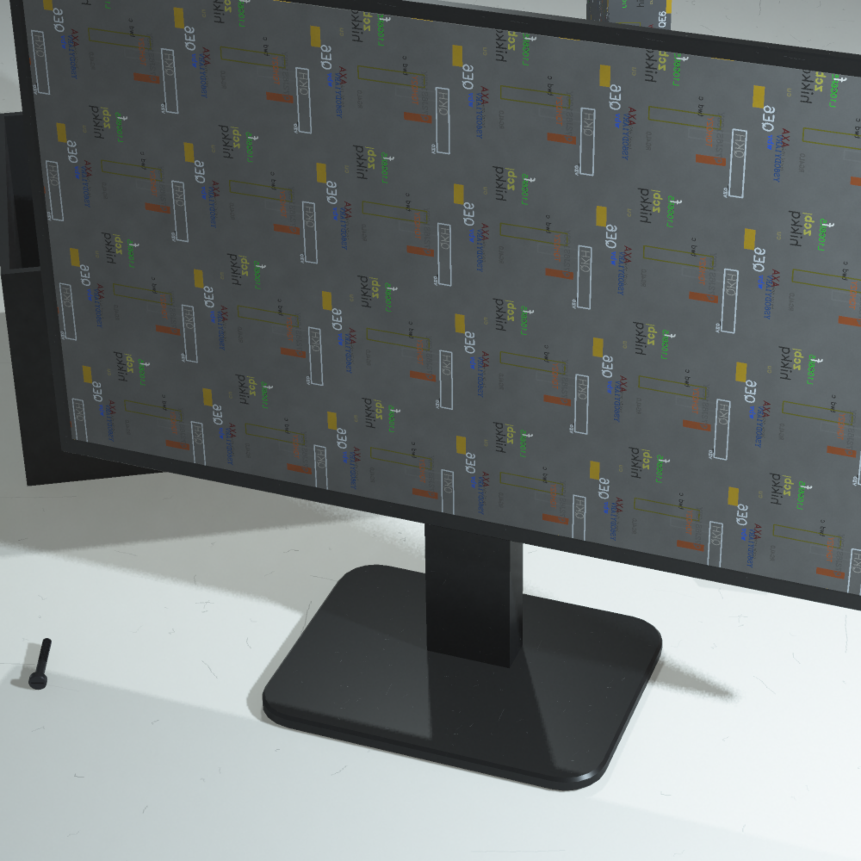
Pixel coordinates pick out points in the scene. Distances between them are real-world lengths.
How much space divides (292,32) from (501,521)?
1.044 ft

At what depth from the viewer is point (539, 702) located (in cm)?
145.9

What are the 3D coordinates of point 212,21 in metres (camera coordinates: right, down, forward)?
(-0.120, -0.225, 1.312)

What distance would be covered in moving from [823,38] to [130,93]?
3.765 ft

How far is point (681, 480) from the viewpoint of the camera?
4.451 ft

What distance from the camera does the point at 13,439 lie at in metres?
1.741

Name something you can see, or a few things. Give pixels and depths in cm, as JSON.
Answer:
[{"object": "monitor", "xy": [463, 325], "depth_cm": 135.6}]

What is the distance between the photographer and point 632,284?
1302mm

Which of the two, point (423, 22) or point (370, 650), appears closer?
point (423, 22)

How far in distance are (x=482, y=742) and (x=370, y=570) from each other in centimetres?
19.1

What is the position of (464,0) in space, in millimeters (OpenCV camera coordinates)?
(35, -439, 2437)

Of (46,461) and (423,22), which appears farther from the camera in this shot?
(46,461)

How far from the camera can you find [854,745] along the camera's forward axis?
1436 mm

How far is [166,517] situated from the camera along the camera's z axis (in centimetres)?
165.2

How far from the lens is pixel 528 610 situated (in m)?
1.539

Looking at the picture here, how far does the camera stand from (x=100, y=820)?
1.388 meters

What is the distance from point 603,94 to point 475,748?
0.409m

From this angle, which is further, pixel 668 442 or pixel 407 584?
pixel 407 584
